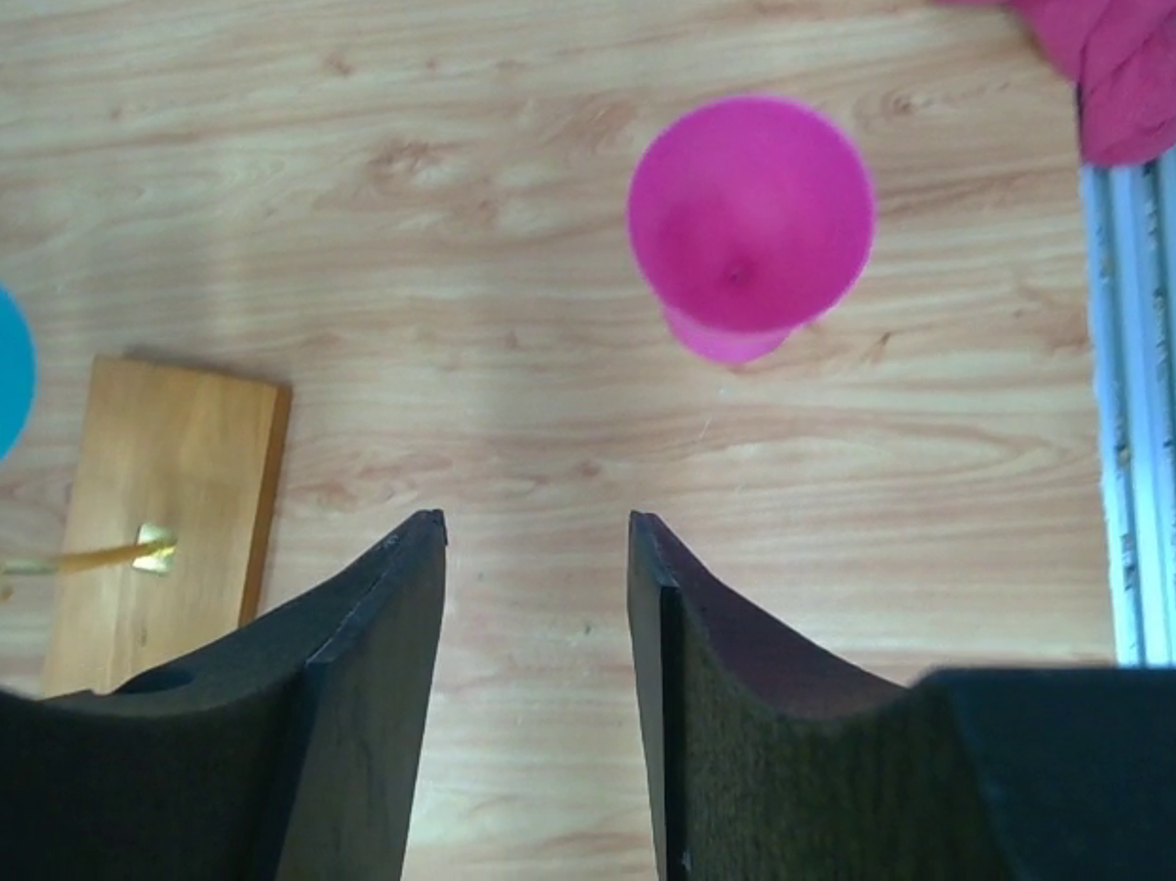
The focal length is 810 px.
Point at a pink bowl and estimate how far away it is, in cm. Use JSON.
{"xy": [748, 187], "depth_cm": 33.7}
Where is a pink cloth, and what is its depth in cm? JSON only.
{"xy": [1116, 40], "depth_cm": 38.4}
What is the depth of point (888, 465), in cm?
42.2
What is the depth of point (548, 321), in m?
0.452
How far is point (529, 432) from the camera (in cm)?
45.3
